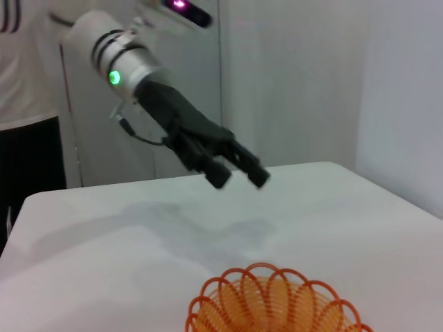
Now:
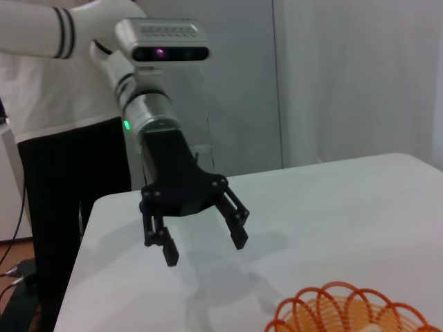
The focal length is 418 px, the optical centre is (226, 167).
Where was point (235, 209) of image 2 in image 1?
moved
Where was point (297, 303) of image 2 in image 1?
[222, 283]
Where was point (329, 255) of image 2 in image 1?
[259, 248]
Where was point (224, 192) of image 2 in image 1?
moved
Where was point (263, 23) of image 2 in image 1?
[211, 39]
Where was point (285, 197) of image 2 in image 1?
[222, 197]
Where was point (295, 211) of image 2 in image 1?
[231, 210]
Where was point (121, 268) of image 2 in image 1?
[51, 259]
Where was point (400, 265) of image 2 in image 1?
[322, 257]
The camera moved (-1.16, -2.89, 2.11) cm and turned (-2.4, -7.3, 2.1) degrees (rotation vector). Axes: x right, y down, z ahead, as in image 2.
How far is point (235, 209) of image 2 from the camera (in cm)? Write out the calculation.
In image 1: it moved, so can't triangulate
Estimated depth ≈ 42.0 cm
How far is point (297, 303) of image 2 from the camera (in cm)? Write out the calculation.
In image 1: (222, 283)
Lens distortion: small
Corrected for the turn = (222, 283) rotated by (2.4, 7.3, -2.1) degrees = (279, 264)
Shift in y = 264 − 303 = -39 px
Pixels from centre = 264 − 167 = 97 px
Depth = (focal length × move down − pixels from centre × move ahead) ÷ shift = (418 × (-2.89) − 97 × 2.11) ÷ (-39) = (-1208.02 − 204.67) ÷ (-39) = -1412.69 ÷ (-39) = 36.2 cm
